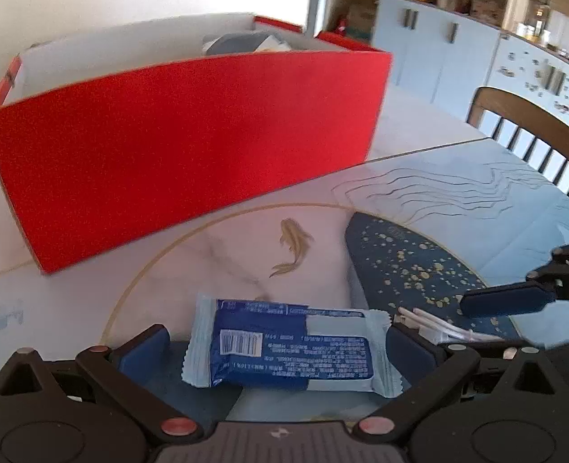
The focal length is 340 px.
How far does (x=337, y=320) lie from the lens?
154 millimetres

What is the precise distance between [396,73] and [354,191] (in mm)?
2311

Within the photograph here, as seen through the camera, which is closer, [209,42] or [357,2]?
[209,42]

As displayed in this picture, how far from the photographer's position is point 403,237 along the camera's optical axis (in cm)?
22.9

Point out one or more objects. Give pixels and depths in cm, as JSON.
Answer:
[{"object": "blue snack packet", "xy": [291, 348], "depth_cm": 14.1}]

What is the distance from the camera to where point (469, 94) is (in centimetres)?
172.4

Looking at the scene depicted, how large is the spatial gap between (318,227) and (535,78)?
191.8 centimetres

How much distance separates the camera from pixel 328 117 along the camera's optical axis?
0.232 meters

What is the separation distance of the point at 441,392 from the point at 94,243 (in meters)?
0.189

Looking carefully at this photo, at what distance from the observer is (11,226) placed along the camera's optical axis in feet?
0.632

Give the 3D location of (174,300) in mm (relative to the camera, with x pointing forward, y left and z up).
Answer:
(169, 58, -36)

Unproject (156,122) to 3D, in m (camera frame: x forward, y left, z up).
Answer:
(0.156, 0.064, 0.056)

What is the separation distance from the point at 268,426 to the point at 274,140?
0.610 ft

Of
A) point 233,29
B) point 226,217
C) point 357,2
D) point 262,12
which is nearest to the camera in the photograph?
point 226,217

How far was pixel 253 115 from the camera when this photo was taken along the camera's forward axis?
0.628 ft

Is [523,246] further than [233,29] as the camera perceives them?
No

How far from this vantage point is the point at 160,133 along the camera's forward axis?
0.162 m

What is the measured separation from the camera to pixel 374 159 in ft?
1.025
